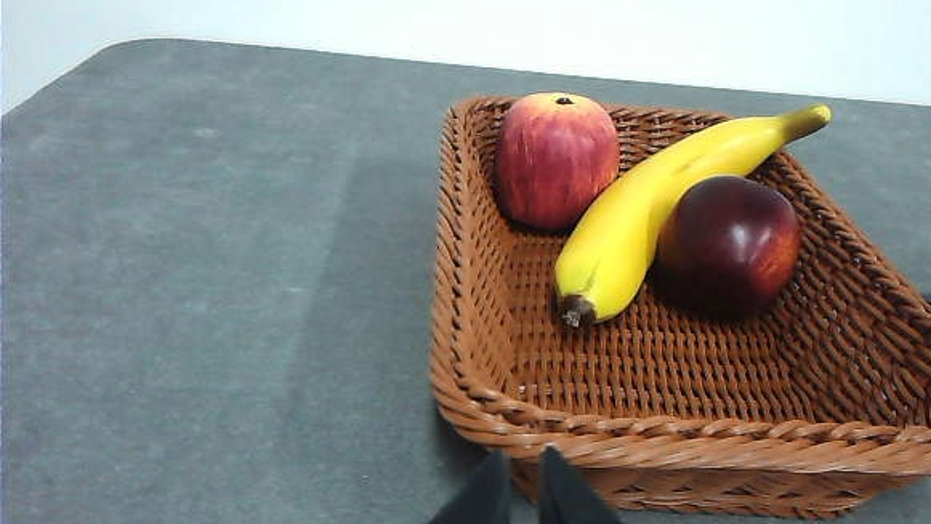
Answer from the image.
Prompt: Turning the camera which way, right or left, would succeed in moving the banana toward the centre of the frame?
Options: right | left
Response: right

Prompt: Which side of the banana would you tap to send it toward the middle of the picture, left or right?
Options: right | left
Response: right

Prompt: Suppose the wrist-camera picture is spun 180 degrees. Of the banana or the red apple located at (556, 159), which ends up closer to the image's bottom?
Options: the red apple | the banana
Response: the red apple

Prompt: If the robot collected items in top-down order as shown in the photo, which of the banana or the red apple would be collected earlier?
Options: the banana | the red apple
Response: the red apple

